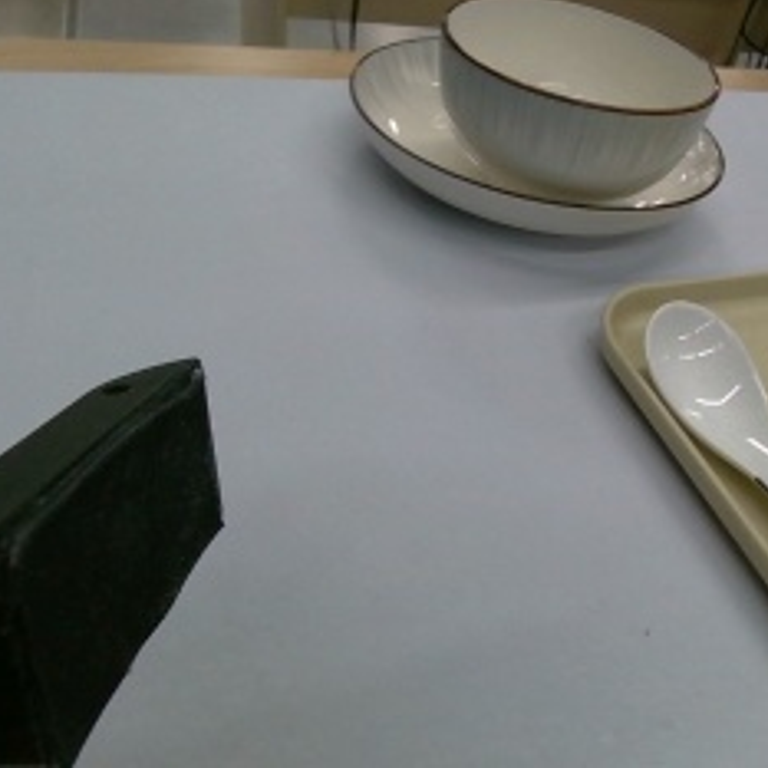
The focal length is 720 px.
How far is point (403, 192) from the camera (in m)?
0.323
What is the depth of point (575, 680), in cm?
17.3
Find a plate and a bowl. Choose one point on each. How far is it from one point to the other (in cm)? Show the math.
Plate: at (393, 84), depth ≈ 35.8 cm
Bowl: at (565, 100), depth ≈ 25.1 cm
Gap across the image ≈ 9.0 cm
Depth gap = 35.8 − 25.1 = 10.7 cm
Distance = √(gap across the image² + depth gap²) = √(9.0² + 10.7²) = 14.0 cm
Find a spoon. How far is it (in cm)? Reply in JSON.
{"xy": [707, 377], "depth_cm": 24.0}
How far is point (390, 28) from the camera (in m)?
1.477
